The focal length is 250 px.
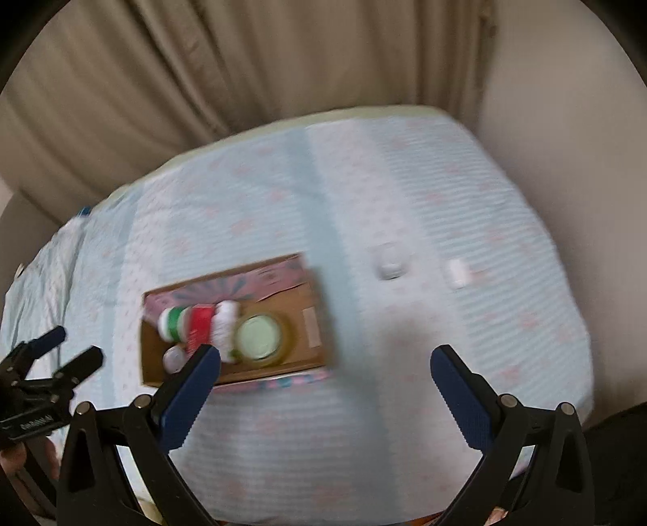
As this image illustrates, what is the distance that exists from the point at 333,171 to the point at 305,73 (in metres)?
0.41

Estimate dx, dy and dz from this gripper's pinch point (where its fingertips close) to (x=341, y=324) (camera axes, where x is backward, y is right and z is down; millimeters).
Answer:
(-276, 27, 47)

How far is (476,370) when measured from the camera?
33.0 cm

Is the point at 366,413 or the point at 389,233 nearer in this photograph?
the point at 366,413

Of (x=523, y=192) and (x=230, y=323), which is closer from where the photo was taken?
(x=230, y=323)

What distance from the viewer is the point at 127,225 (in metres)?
0.59

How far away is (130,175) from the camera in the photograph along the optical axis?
747 mm

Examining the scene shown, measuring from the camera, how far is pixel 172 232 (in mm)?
539

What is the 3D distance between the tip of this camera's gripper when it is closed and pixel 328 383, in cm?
27.2

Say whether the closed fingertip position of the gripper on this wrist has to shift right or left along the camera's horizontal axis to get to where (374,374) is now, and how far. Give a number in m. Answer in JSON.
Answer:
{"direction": "right", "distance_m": 0.078}

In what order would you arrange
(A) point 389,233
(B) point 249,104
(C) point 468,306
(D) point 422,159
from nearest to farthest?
(C) point 468,306 < (A) point 389,233 < (D) point 422,159 < (B) point 249,104

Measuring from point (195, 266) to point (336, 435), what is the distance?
43.2cm

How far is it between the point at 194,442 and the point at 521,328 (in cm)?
63.7

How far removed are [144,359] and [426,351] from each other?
473mm

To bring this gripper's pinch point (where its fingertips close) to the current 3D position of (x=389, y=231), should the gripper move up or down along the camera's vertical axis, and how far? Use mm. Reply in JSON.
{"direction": "up", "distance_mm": 119}

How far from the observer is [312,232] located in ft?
1.59

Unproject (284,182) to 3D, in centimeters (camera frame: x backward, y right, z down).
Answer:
(-55.4, -9.3, -21.7)

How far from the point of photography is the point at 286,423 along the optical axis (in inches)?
13.39

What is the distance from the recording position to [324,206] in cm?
50.9

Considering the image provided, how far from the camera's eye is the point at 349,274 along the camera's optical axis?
44.1cm

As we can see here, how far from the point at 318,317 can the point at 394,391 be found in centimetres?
17.7

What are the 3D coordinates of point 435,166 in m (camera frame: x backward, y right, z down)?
(-0.526, 0.276, -0.264)

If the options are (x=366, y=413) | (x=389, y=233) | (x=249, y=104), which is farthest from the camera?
(x=249, y=104)

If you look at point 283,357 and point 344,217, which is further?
point 344,217

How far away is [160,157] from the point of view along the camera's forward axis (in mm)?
740

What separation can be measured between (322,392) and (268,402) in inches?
3.58

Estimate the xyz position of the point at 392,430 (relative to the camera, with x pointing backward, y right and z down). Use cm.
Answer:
(-31.5, 10.6, 24.1)
